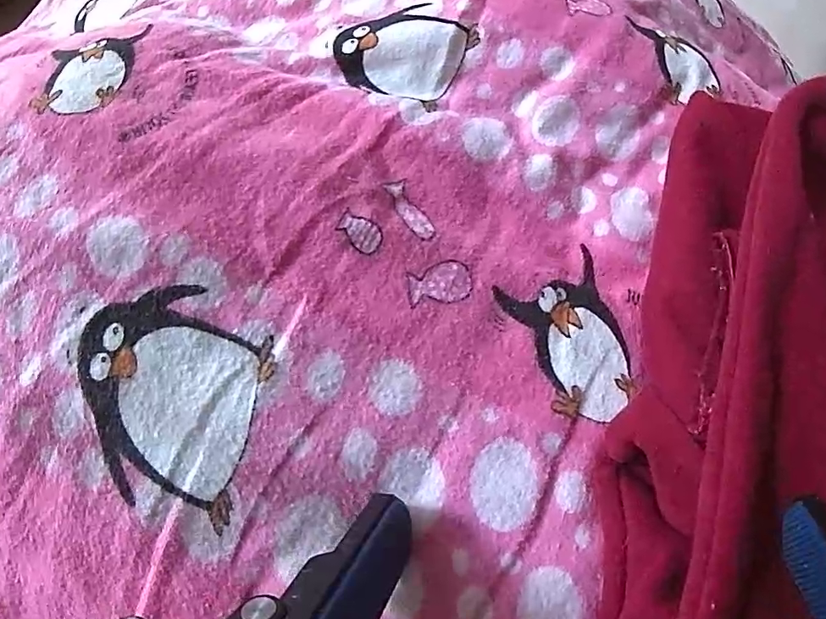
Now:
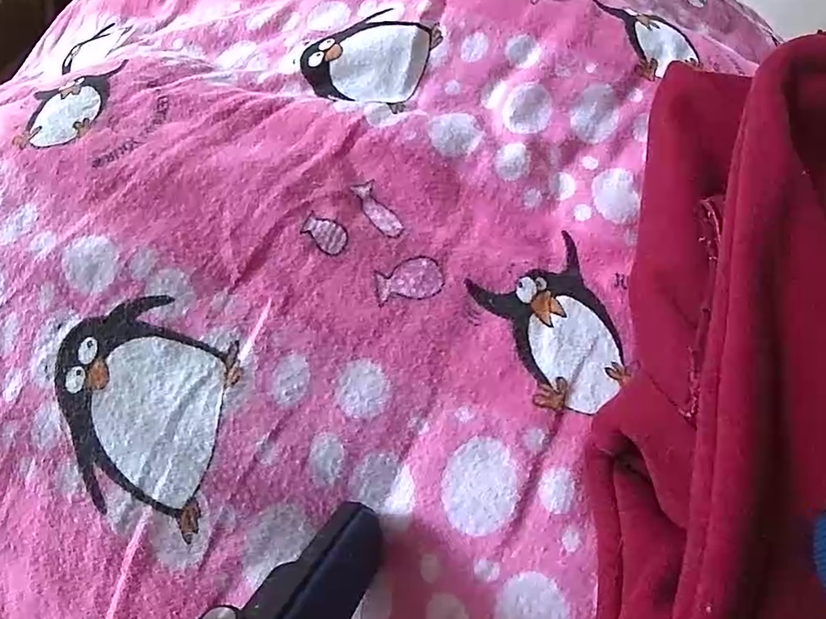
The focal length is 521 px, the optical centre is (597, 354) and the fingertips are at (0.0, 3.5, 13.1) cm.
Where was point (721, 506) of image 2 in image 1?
[726, 514]
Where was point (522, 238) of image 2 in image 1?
[544, 248]
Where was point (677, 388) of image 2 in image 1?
[684, 407]
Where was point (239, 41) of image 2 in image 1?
[268, 15]
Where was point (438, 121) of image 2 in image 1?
[470, 125]
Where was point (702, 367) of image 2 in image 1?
[713, 391]
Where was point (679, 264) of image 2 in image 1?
[690, 291]
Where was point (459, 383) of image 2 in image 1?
[485, 386]
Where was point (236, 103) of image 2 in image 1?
[268, 85]
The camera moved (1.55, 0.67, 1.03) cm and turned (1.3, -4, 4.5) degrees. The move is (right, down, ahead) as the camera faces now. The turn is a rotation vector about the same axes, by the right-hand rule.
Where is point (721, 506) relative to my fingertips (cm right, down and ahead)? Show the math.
In image 1: (726, 514)
Lens distortion: small
With the camera's turn undone = (726, 514) rotated by (-1.3, 4, -4.5) degrees = (779, 518)
Parallax in x = 779 - 721 = 58 px
Pixels from centre = 779 - 597 = 182 px
Depth = (focal length * move right - pixels from centre * move ahead) / parallax = (521 * 1.55 - 182 * 1.03) / 58 = (807.55 - 187.46) / 58 = 620.09 / 58 = 10.7 cm
Right of the camera: about 2.7 cm
Down from the camera: about 3.3 cm
From the fingertips = (right, down, depth) - fingertips = (2.7, 3.3, 10.7) - (0.0, 3.5, 13.1) = (2.7, -0.2, -2.4) cm
Would the fingertips close on that exact spot? maybe
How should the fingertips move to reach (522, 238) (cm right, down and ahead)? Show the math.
In image 1: (544, 248)
Lens distortion: small
With the camera's turn undone = (544, 248) rotated by (-1.3, 4, -4.5) degrees = (573, 264)
Parallax in x = 573 - 522 = 51 px
Pixels from centre = 573 - 597 = -24 px
Depth = (focal length * move right - pixels from centre * move ahead) / parallax = (521 * 1.55 - (-24) * 1.03) / 51 = (807.55 - (-24.72)) / 51 = 832.27 / 51 = 16.3 cm
Right of the camera = (x - centre x) * depth / focal length = (522 - 597) * 16.3 / 521 = -2.3 cm
Down from the camera = (y - centre y) * depth / focal length = (238 - 354) * 16.3 / 521 = -3.6 cm
From the fingertips = (right, down, depth) - fingertips = (-2.3, -3.6, 16.3) - (0.0, 3.5, 13.1) = (-2.3, -7.1, 3.2) cm
Would the fingertips close on that exact spot? no
